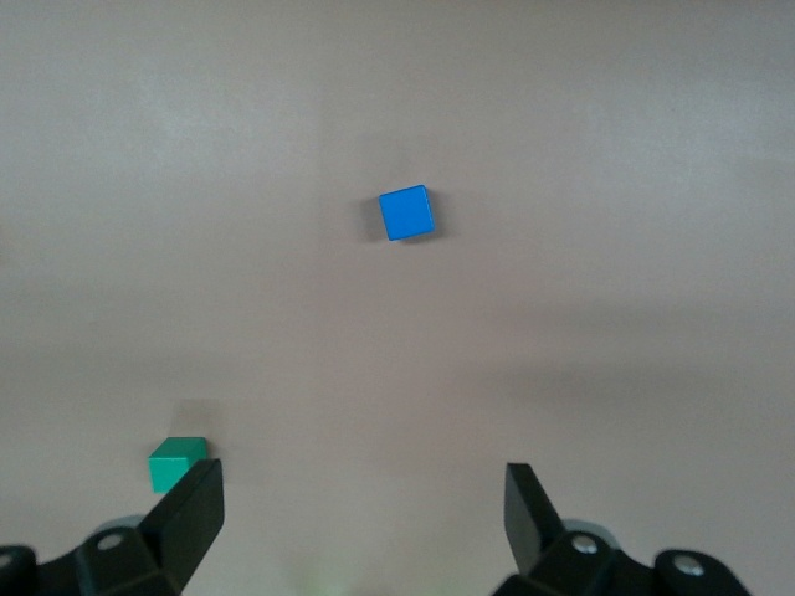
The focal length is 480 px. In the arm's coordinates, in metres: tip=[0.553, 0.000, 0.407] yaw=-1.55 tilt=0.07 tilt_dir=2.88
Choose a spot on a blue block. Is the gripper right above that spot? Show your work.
Blue block: pixel (406, 211)
Spot straight below the gripper: (395, 285)
Gap right in the image ≈ 0.014 m
Gap up in the image ≈ 0.086 m
Image right, in the arm's axes = (cos(yaw), sin(yaw)) = (cos(-1.55), sin(-1.55)) = (0.021, -1.000)
Image up, in the arm's axes = (-sin(yaw), cos(yaw)) = (1.000, 0.021)
Move = gap right · image right + gap up · image up = 0.014 · (0.021, -1.000) + 0.086 · (1.000, 0.021) = (0.086, -0.012) m
Target = tip + move = (0.553, 0.000) + (0.086, -0.012) = (0.639, -0.012) m
Length of the move = √(0.086² + (-0.012)²) = 0.087 m
Lined up (within 0.02 m)? 0.087 ≥ 0.02, so no
